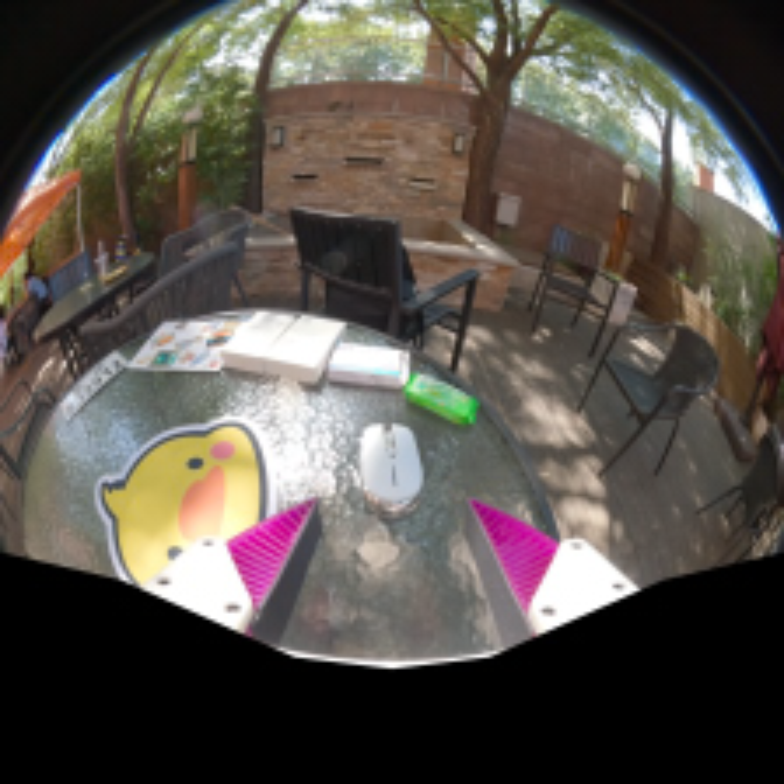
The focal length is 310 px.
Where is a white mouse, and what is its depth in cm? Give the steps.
Position in the image: (390, 460)
Opposite edges: (362, 469), (421, 469)
Apparent size = 421 - 362 = 59 px
Real size: about 5.6 cm
Distance from the camera = focal length * real size / apparent size = 310 * 5.6 / 59 = 29.4 cm
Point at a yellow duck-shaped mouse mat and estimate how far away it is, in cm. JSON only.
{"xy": [183, 488], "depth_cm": 24.5}
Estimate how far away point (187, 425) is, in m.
0.307
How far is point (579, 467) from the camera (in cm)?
123.6
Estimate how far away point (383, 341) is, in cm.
47.5
